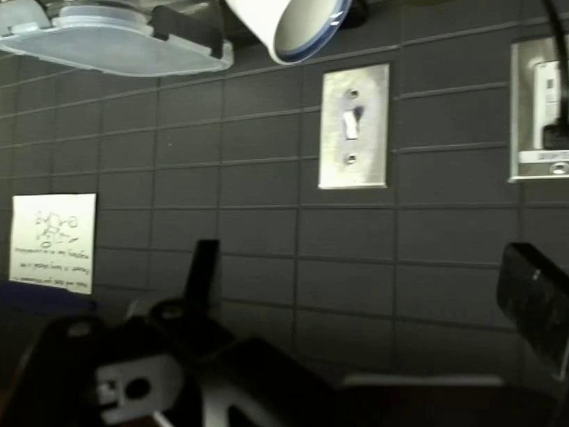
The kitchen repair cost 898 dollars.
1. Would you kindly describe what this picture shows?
A dark tiled wall with a metal switch plate, an outlet and a handwritten note is seen past black gripper parts, with a cup and a clear container at the top edge.
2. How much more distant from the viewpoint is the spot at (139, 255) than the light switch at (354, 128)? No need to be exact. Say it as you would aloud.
Five inches
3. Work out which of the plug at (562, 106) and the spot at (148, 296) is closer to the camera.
The plug at (562, 106)
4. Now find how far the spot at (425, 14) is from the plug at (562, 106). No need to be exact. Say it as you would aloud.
Five inches
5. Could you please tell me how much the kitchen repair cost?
The kitchen repair cost 898 dollars.
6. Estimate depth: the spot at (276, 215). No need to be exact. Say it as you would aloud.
Twenty inches
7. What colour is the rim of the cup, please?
Blue
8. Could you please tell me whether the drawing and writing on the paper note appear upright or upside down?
Upside down
